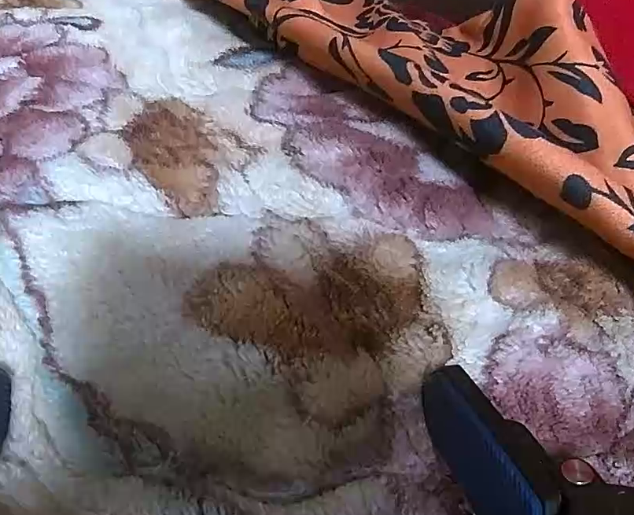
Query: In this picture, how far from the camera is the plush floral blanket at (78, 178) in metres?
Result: The camera sees the plush floral blanket at (78, 178) at a depth of 0.139 m.
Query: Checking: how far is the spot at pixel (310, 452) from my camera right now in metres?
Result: Along the camera's viewing axis, the spot at pixel (310, 452) is 0.103 m out.
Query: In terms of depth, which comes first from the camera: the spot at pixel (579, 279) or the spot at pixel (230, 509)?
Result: Comparing the spot at pixel (579, 279) with the spot at pixel (230, 509), the nearer to the camera is the spot at pixel (230, 509).
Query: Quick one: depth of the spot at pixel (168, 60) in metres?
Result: The picture puts the spot at pixel (168, 60) at a depth of 0.197 m.
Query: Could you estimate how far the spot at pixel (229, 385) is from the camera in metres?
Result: Measured from the camera, the spot at pixel (229, 385) is 0.108 m away.
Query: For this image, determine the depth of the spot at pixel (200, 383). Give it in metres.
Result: As far as I can tell, the spot at pixel (200, 383) is 0.107 m from the camera.
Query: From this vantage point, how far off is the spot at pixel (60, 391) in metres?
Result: The picture puts the spot at pixel (60, 391) at a depth of 0.096 m.
